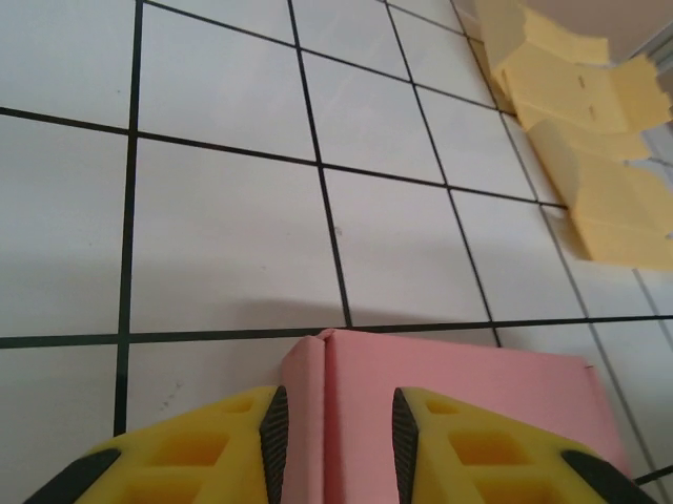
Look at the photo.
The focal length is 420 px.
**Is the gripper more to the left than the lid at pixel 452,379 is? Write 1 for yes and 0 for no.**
1

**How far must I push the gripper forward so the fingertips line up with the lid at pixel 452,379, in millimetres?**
Approx. 57 mm.

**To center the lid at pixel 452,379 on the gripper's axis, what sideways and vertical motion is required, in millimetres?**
45 mm to the right, then 45 mm down.

